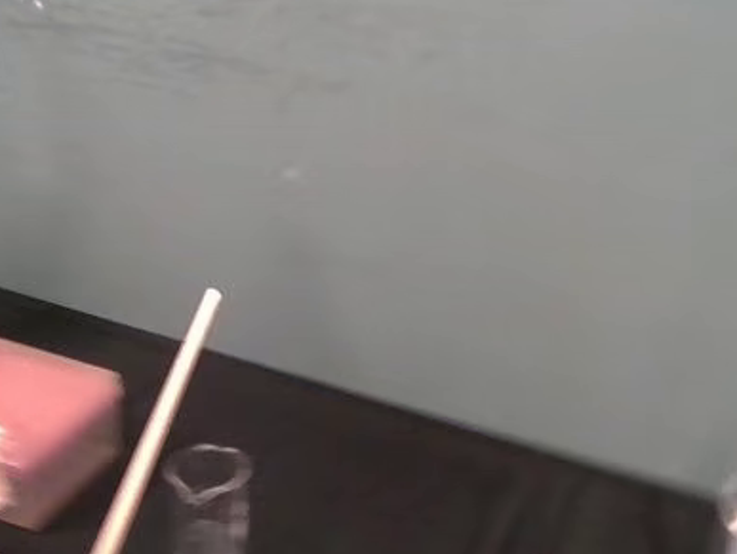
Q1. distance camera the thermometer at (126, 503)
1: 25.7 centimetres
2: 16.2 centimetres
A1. 1: 25.7 centimetres

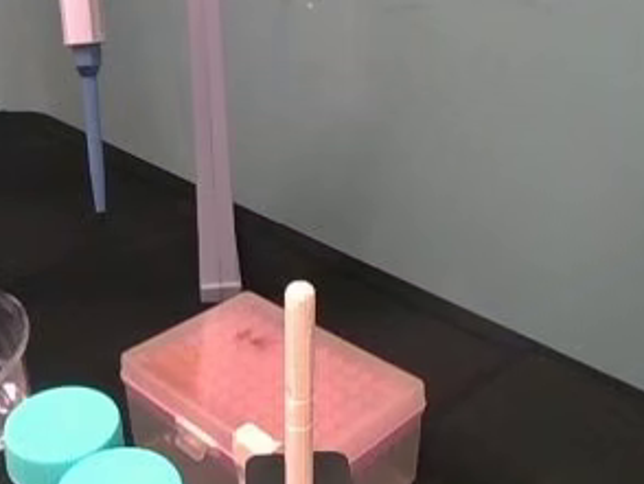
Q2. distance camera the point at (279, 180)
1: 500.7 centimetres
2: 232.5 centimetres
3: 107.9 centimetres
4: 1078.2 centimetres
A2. 3: 107.9 centimetres

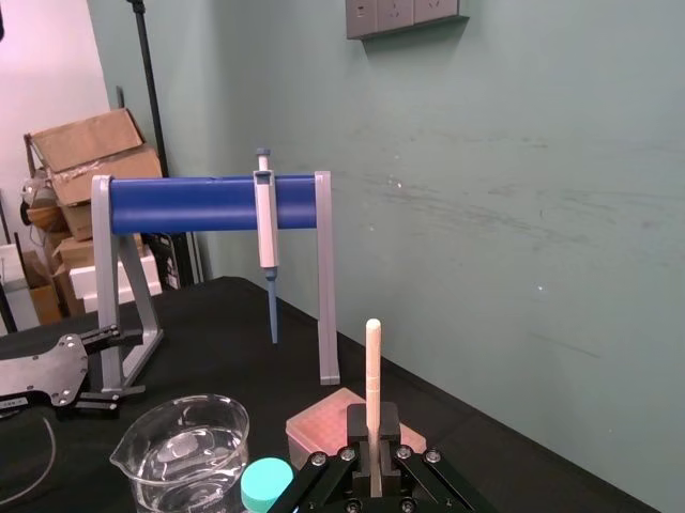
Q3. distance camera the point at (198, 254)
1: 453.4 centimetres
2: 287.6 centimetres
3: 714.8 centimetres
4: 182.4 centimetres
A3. 4: 182.4 centimetres

